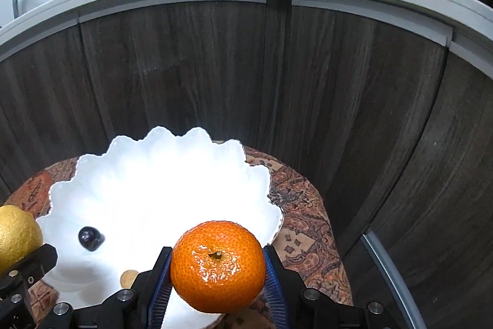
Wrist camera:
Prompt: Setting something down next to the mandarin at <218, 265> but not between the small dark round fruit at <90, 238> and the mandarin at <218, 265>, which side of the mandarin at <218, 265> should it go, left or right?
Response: right

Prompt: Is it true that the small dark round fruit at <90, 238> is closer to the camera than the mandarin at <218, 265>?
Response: no

